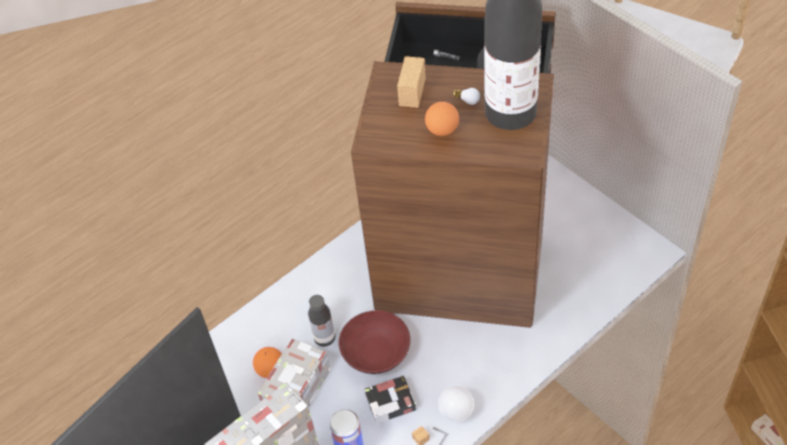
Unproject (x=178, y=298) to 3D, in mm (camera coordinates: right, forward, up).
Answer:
(-673, 3348, -237)

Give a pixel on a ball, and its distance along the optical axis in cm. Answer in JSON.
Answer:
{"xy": [442, 119], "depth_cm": 176.4}

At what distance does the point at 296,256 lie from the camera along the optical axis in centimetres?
341.8

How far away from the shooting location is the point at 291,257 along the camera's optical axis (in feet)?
11.21

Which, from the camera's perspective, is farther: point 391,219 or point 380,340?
point 380,340

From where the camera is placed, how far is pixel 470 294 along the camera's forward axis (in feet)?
6.79

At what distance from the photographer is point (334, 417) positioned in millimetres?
1886

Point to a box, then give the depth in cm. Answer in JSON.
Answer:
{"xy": [298, 371], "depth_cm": 202.1}

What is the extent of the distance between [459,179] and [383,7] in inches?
96.31

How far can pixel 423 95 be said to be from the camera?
186.8cm

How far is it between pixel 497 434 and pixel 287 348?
1116 mm

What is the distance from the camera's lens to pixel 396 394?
2.02 meters

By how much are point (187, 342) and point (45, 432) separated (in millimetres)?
1613

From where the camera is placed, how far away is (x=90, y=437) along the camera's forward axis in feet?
5.25

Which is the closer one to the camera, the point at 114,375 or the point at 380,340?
the point at 380,340

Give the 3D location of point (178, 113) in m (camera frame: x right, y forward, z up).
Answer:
(-0.773, 3.846, 0.392)

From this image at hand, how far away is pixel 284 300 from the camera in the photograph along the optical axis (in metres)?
2.21

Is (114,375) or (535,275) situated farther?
(114,375)

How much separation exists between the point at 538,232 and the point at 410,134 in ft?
0.95
